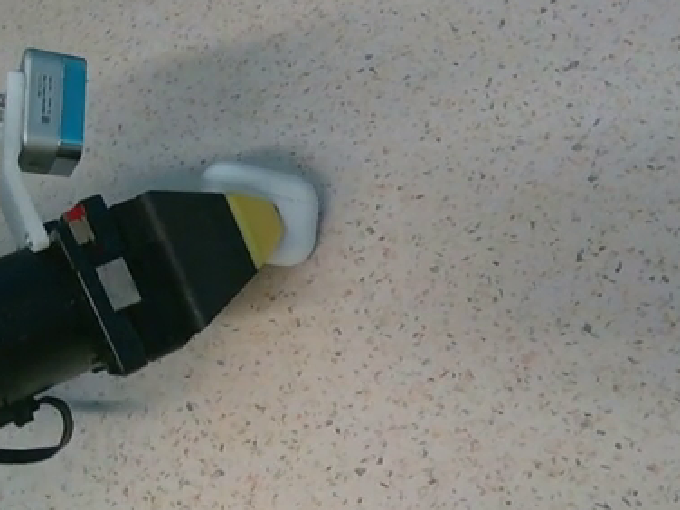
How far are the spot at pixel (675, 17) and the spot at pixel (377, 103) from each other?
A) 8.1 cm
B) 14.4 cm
B
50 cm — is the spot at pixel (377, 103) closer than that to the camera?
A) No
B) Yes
B
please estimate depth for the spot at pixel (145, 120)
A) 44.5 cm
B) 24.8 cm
A
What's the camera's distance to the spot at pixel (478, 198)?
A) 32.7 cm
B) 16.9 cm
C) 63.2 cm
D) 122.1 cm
A
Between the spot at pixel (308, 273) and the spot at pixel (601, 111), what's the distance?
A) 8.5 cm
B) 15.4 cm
B
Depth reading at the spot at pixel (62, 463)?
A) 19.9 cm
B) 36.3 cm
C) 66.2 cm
B
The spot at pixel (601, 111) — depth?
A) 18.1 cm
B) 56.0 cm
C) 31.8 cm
C
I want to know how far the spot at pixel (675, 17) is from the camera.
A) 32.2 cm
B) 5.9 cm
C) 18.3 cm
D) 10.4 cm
A
